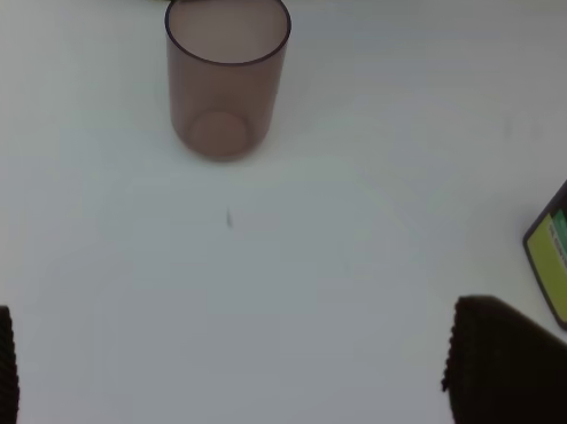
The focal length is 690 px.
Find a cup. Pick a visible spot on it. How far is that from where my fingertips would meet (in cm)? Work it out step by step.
Where the fingertips would meet: at (231, 323), depth ≈ 12.4 cm
Cup: at (227, 28), depth ≈ 39.9 cm
Ahead = object depth − fingertip depth = 39.9 − 12.4 = 27.5 cm
Right of the fingertips ≈ 0.5 cm
Down from the fingertips ≈ -10.2 cm
Straight-line distance = √(ahead² + right² + down²) = √(27.5² + 0.5² + (-10.2)²) = 29.3 cm
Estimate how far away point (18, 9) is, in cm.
51.0
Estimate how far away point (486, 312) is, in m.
0.11
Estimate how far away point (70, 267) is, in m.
0.39
